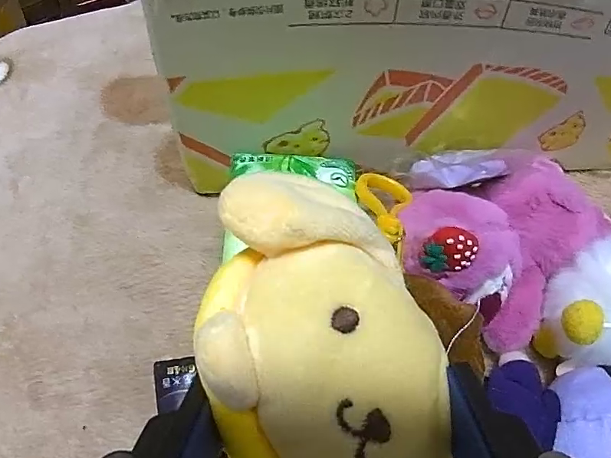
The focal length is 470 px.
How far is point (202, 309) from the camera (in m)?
0.105
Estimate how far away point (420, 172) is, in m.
0.190
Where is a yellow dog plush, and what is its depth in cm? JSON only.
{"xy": [328, 387], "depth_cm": 9.6}
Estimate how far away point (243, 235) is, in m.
0.105
